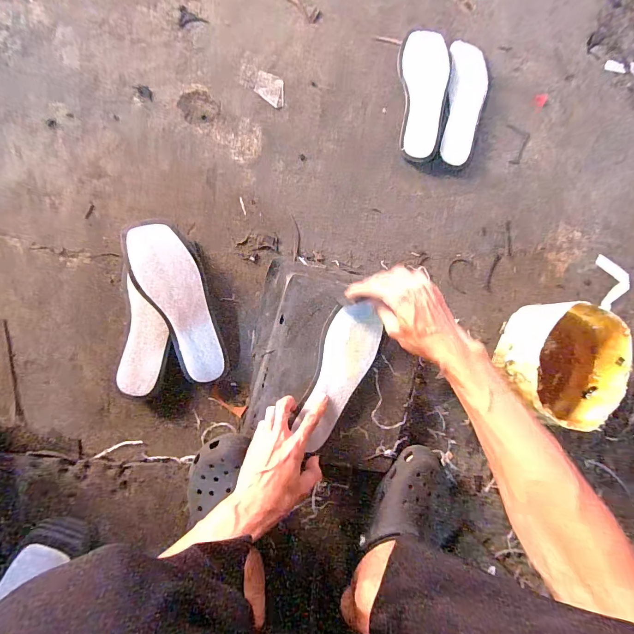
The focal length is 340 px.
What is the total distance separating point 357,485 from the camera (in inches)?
20.83

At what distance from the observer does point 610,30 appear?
27.21 inches

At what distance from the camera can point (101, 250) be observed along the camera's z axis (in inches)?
21.56

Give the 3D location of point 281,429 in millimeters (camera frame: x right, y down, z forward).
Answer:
(-48, 150, 454)

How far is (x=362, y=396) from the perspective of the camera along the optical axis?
54.9 cm

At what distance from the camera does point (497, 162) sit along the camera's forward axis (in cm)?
64.1

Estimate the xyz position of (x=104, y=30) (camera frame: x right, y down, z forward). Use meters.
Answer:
(-0.359, -0.484, 0.574)

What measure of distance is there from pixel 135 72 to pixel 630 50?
3.196ft

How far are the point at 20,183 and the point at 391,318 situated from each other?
2.040ft

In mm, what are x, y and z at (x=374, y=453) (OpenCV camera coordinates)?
(91, 215, 536)

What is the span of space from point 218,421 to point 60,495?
0.768 ft

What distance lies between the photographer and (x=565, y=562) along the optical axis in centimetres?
29.7

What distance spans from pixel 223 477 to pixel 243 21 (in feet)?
2.488

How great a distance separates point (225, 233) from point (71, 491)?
1.466 feet

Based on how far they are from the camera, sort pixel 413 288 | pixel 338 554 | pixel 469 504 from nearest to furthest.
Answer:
pixel 413 288 < pixel 338 554 < pixel 469 504

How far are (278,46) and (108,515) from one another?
81.3 cm

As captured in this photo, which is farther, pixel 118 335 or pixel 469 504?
pixel 469 504

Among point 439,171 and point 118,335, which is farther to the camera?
point 439,171

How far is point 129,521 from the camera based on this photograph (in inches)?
19.45

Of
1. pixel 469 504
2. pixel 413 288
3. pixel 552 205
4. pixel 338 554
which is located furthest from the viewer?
pixel 552 205

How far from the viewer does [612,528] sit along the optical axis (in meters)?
0.298

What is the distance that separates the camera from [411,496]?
0.508 metres
